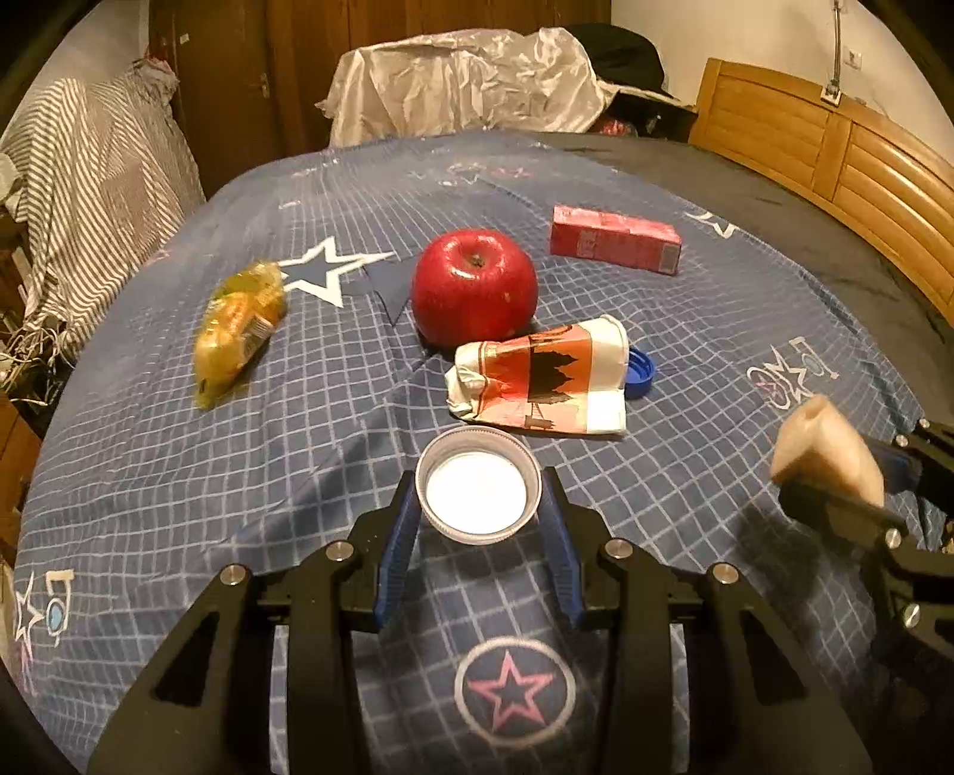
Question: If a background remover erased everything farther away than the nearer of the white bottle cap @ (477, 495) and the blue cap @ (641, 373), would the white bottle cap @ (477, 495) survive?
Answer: yes

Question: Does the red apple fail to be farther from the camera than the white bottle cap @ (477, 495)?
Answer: no

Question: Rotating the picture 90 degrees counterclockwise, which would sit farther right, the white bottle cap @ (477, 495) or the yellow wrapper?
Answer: the white bottle cap

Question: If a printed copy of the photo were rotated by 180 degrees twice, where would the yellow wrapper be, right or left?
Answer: left

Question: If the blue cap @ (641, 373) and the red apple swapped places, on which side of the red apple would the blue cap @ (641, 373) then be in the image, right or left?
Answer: left

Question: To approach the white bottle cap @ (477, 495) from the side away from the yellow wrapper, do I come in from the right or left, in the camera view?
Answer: right

